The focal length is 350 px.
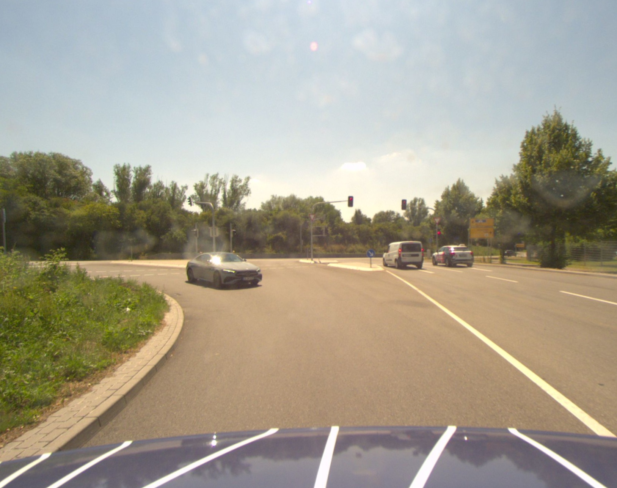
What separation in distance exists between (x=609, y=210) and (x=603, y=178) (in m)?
2.31

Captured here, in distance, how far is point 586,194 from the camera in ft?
60.2

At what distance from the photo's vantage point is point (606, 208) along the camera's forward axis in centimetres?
1882

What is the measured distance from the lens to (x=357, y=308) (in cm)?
941

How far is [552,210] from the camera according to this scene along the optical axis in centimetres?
1967

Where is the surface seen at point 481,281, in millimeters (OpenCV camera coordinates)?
(7404, 1612, 14028)

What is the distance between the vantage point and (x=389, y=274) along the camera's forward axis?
1908 centimetres

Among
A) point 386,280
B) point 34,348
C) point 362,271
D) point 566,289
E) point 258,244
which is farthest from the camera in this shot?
point 258,244

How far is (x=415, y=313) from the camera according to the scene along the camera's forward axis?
8.30m

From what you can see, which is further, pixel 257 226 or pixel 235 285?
pixel 257 226

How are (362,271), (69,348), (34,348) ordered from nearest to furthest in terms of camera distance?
(34,348), (69,348), (362,271)

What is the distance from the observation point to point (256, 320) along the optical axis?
8662 millimetres

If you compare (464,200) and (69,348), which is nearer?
(69,348)

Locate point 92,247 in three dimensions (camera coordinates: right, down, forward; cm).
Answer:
(-2665, 54, 4552)

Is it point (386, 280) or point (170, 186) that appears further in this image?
point (170, 186)

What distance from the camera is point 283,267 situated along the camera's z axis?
87.4 ft

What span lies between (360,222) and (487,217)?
47171mm

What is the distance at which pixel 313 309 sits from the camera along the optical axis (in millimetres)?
9662

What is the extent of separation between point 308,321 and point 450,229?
139 ft

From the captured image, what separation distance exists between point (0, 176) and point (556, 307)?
58387 millimetres

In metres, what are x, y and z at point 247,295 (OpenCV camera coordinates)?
(-2.18, 1.92, 12.83)

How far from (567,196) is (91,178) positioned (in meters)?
66.4

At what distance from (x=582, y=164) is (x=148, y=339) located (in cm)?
2512
